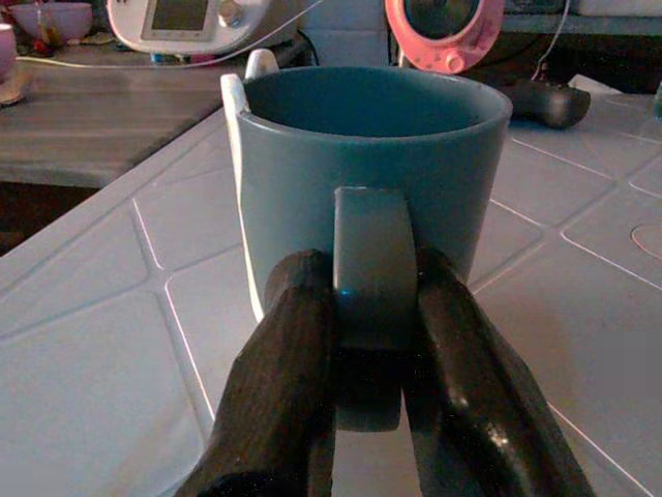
What depth would a depth sensor at the camera report for the spot at [251, 241]?
(1) 25.7 centimetres (2) 11.9 centimetres
Answer: 2
how much further back is the spot at [628, 250] compared to the spot at [476, 92]
(1) 16.4 centimetres (2) 27.7 centimetres (3) 46.9 centimetres (4) 9.7 centimetres
Answer: 4
Estimate the distance from the camera to the spot at [194, 272].
(1) 22.7 centimetres (2) 14.6 centimetres
Answer: 1
How far from the camera would you say the spot at [272, 258] is?
(1) 11.0 centimetres (2) 49.6 centimetres (3) 30.0 centimetres (4) 18.2 centimetres
Answer: 1
Report the point-to-point distance between the spot at [274, 346] and the spot at [272, 258].
(1) 2.6 centimetres (2) 4.9 centimetres
Answer: 2
how far is the spot at [476, 92] from the spot at [628, 250] in real life
(1) 16.4 centimetres (2) 8.9 centimetres
Answer: 1
The spot at [194, 272] from the spot at [289, 217], distance?
(1) 14.5 centimetres (2) 42.8 centimetres (3) 8.5 centimetres (4) 25.0 centimetres
Answer: 1
